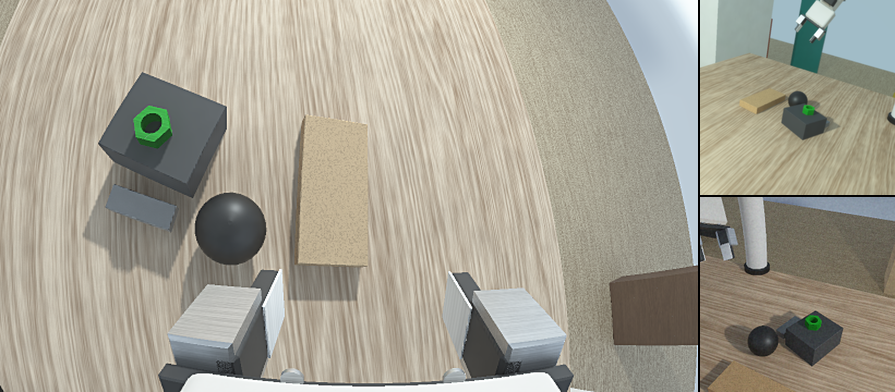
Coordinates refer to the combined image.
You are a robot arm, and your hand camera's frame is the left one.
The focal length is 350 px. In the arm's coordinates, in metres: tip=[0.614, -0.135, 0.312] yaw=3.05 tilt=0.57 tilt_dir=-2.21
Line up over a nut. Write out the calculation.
Nut: pixel (149, 119)
Going straight down, the gripper lands at: (280, 288)
Error right in the picture ~ -0.143 m
Error up in the picture ~ 0.138 m
Picture right, in the arm's axes = (cos(yaw), sin(yaw)) = (cos(3.05), sin(3.05)) = (-0.996, 0.091)
Picture up, in the arm's axes = (-sin(yaw), cos(yaw)) = (-0.091, -0.996)
Move = error right * picture right + error up * picture up = -0.143 * (-0.996, 0.091) + 0.138 * (-0.091, -0.996) = (0.130, -0.150) m
Goal = tip + move = (0.614, -0.135) + (0.130, -0.150) = (0.744, -0.285) m
Length of the move = sqrt(0.130**2 + (-0.150)**2) = 0.198 m
Lined up to begin with (within 0.02 m)? 0.198 >= 0.02, so no
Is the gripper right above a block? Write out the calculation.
Block: pixel (142, 208)
Going straight down, the gripper lands at: (280, 288)
Error right in the picture ~ -0.145 m
Error up in the picture ~ 0.064 m
Picture right, in the arm's axes = (cos(yaw), sin(yaw)) = (cos(3.05), sin(3.05)) = (-0.996, 0.091)
Picture up, in the arm's axes = (-sin(yaw), cos(yaw)) = (-0.091, -0.996)
Move = error right * picture right + error up * picture up = -0.145 * (-0.996, 0.091) + 0.064 * (-0.091, -0.996) = (0.139, -0.077) m
Goal = tip + move = (0.614, -0.135) + (0.139, -0.077) = (0.753, -0.212) m
Length of the move = sqrt(0.139**2 + (-0.077)**2) = 0.159 m
Lined up (within 0.02 m)? 0.159 >= 0.02, so no
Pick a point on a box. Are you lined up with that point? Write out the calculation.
Box: pixel (331, 194)
Going straight down, the gripper lands at: (280, 288)
Error right in the picture ~ 0.044 m
Error up in the picture ~ 0.097 m
Picture right, in the arm's axes = (cos(yaw), sin(yaw)) = (cos(3.05), sin(3.05)) = (-0.996, 0.091)
Picture up, in the arm's axes = (-sin(yaw), cos(yaw)) = (-0.091, -0.996)
Move = error right * picture right + error up * picture up = 0.044 * (-0.996, 0.091) + 0.097 * (-0.091, -0.996) = (-0.053, -0.093) m
Goal = tip + move = (0.614, -0.135) + (-0.053, -0.093) = (0.561, -0.228) m
Length of the move = sqrt((-0.053)**2 + (-0.093)**2) = 0.107 m
Lined up (within 0.02 m)? 0.107 >= 0.02, so no
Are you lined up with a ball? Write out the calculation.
Ball: pixel (231, 229)
Going straight down, the gripper lands at: (280, 288)
Error right in the picture ~ -0.053 m
Error up in the picture ~ 0.046 m
Picture right, in the arm's axes = (cos(yaw), sin(yaw)) = (cos(3.05), sin(3.05)) = (-0.996, 0.091)
Picture up, in the arm's axes = (-sin(yaw), cos(yaw)) = (-0.091, -0.996)
Move = error right * picture right + error up * picture up = -0.053 * (-0.996, 0.091) + 0.046 * (-0.091, -0.996) = (0.049, -0.051) m
Goal = tip + move = (0.614, -0.135) + (0.049, -0.051) = (0.663, -0.186) m
Length of the move = sqrt(0.049**2 + (-0.051)**2) = 0.071 m
Lined up (within 0.02 m)? 0.071 >= 0.02, so no
